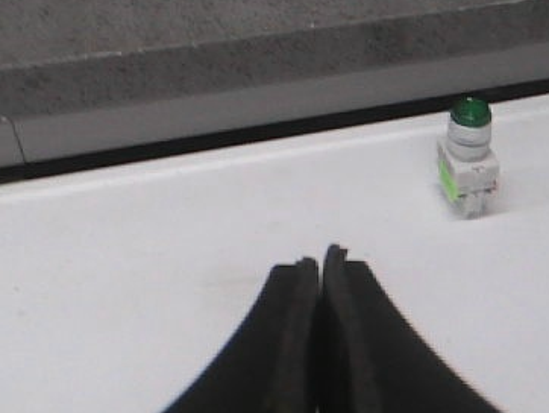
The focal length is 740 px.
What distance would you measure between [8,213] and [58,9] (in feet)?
0.47

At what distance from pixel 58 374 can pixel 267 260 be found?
137mm

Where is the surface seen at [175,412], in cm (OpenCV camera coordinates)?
(-1.0, 2.1, 7.8)

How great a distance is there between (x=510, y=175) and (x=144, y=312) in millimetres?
265

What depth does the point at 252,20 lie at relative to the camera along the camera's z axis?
0.51m

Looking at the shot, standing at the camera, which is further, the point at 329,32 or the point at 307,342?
the point at 329,32

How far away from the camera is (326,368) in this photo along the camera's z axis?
4.35 inches

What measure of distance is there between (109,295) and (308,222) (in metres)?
0.13

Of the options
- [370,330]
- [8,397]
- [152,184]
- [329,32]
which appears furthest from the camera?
[152,184]

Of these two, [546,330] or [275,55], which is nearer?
[546,330]

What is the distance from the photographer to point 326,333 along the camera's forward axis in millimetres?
112

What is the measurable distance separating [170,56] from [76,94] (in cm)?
6.7

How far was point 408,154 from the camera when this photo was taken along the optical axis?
1.779 feet

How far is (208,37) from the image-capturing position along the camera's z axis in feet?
1.61

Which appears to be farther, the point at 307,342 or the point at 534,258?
the point at 534,258

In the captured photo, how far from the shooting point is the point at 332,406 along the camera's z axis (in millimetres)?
101

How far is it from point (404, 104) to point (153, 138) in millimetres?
192

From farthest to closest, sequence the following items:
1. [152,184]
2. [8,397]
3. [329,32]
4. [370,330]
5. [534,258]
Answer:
1. [152,184]
2. [329,32]
3. [534,258]
4. [8,397]
5. [370,330]

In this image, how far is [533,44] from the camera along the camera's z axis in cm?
55.3

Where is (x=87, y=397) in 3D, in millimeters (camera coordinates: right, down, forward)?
(-100, 101, 419)

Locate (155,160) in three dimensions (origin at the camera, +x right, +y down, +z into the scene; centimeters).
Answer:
(-8.7, -3.4, 55.0)

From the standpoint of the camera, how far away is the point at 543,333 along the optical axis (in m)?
0.43

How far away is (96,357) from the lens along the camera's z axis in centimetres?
43.7
